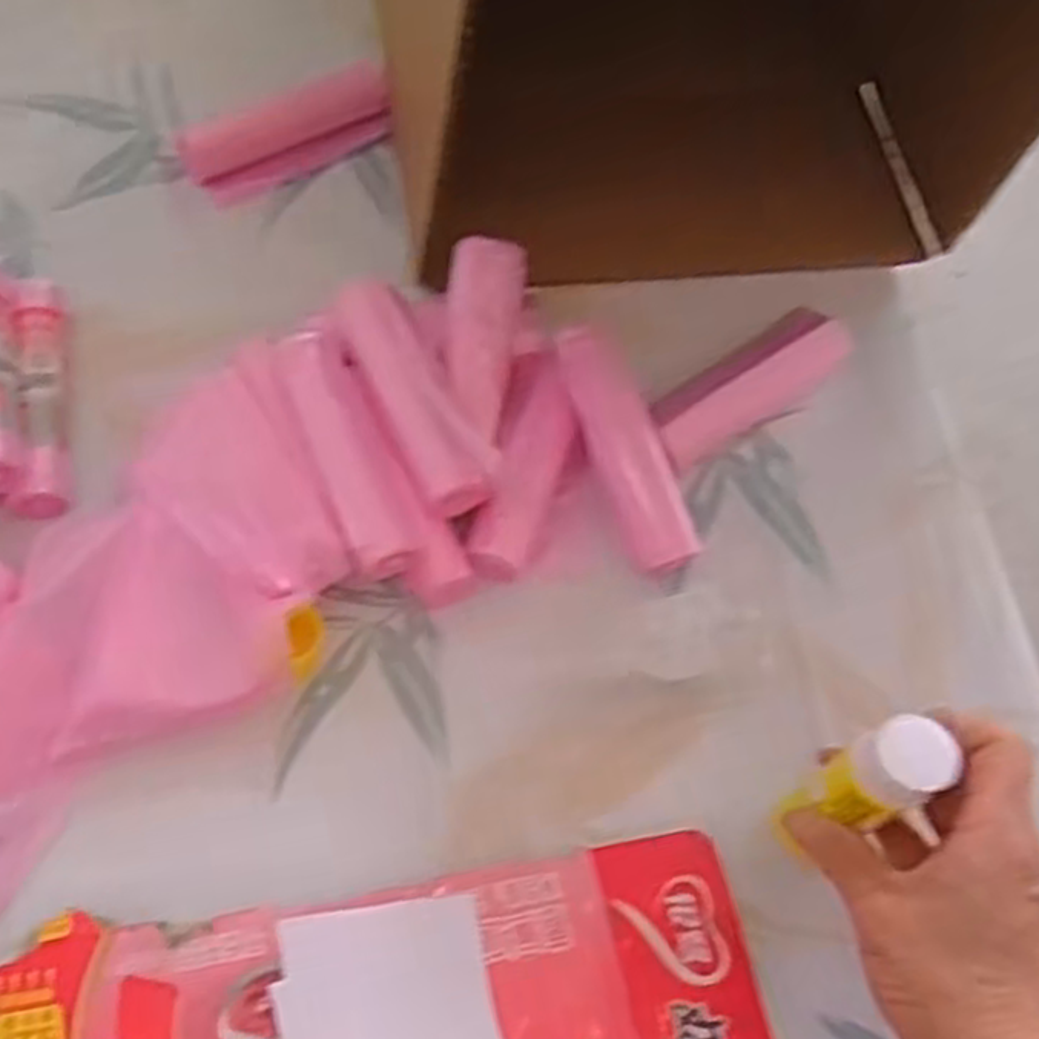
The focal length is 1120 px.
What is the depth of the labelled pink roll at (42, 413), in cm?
53.4
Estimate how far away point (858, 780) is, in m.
0.40
